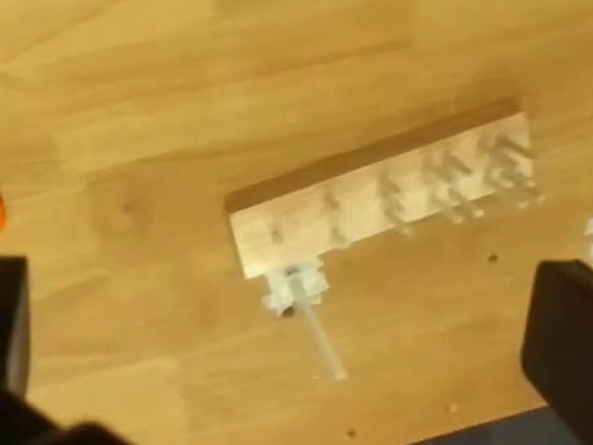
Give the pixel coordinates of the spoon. Not visible.
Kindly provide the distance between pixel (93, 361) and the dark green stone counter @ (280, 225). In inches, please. Not found.
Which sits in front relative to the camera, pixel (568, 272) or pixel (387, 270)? pixel (568, 272)
